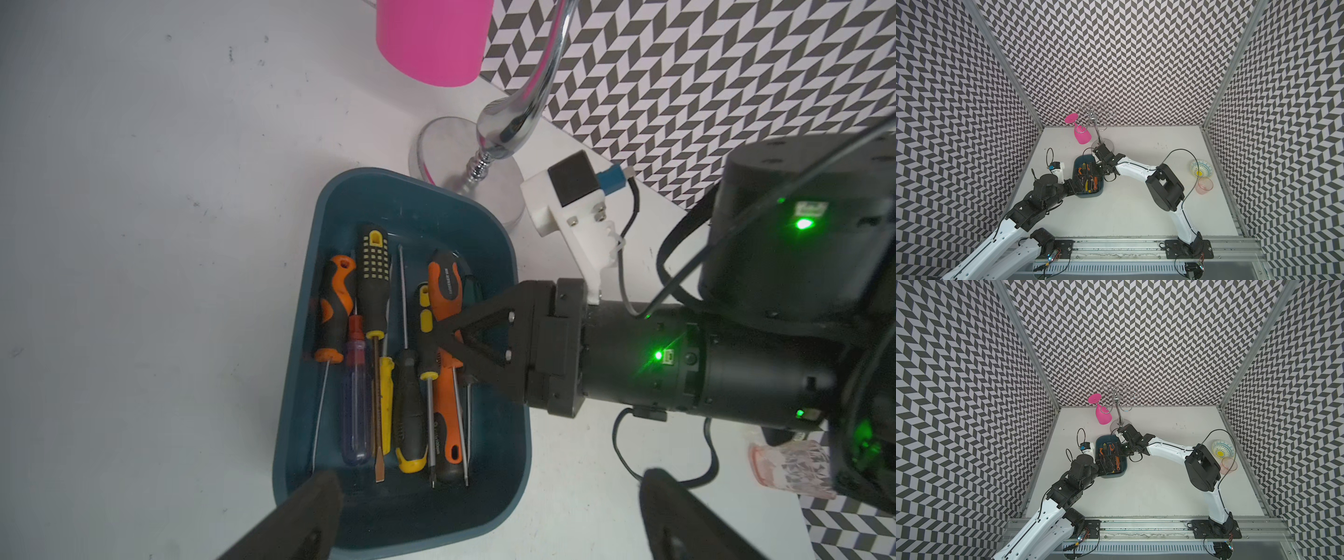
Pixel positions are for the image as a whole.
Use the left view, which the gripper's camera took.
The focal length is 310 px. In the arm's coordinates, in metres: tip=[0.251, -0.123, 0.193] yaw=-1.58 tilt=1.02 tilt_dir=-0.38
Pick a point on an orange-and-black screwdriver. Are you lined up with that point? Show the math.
Orange-and-black screwdriver: pixel (444, 285)
Where the gripper would land if lowered vertically: (358, 465)
Gap right in the picture ~ 0.049 m
Gap up in the picture ~ 0.132 m
Picture right, in the arm's axes = (cos(yaw), sin(yaw)) = (cos(-1.58), sin(-1.58)) = (-0.009, -1.000)
Picture up, in the arm's axes = (-sin(yaw), cos(yaw)) = (1.000, -0.009)
Move = gap right * picture right + gap up * picture up = 0.049 * (-0.009, -1.000) + 0.132 * (1.000, -0.009) = (0.132, -0.050) m
Goal = tip + move = (0.251, -0.123) + (0.132, -0.050) = (0.383, -0.173) m
Length of the move = sqrt(0.132**2 + (-0.050)**2) = 0.141 m
Lined up (within 0.02 m)? 0.141 >= 0.02, so no
